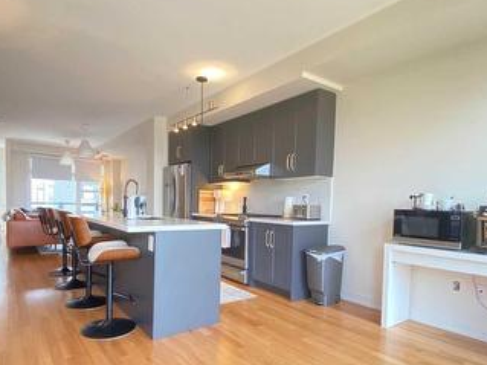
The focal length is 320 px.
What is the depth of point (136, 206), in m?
3.33
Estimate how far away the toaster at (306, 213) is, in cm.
400.8
